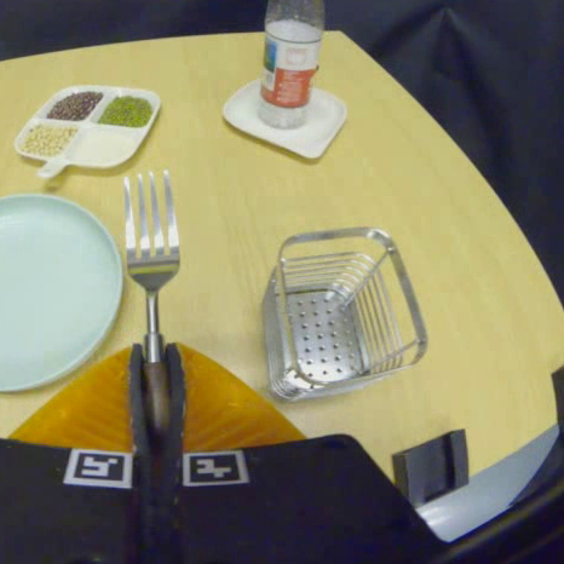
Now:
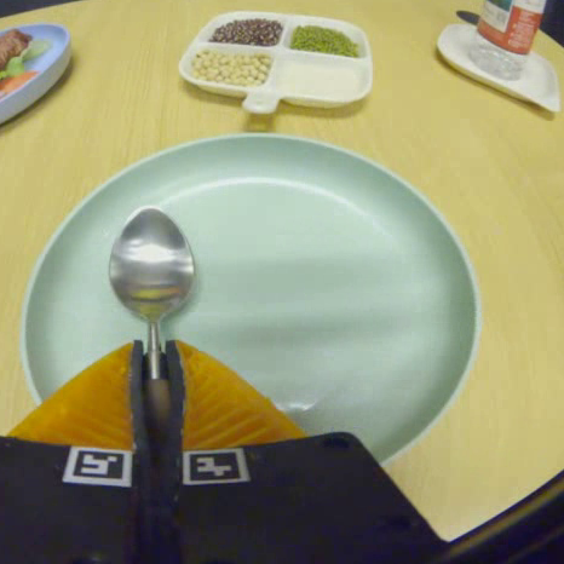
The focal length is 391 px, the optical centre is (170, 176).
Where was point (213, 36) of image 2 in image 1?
[50, 111]
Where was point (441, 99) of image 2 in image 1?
[205, 155]
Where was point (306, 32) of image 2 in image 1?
[118, 103]
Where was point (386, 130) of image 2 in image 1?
[140, 184]
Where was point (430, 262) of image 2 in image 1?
[111, 278]
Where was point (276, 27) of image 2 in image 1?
[97, 100]
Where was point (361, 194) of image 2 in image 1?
[84, 233]
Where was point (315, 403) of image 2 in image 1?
[26, 350]
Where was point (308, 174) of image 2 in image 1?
[57, 220]
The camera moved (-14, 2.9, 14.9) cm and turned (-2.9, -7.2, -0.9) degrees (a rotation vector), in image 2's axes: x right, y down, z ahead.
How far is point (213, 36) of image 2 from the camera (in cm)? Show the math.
In image 1: (50, 111)
Lens distortion: too large to triangulate
Estimated depth ≈ 37.2 cm
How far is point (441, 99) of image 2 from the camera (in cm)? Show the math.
In image 1: (205, 155)
Lens distortion: too large to triangulate
Estimated depth ≈ 27.0 cm
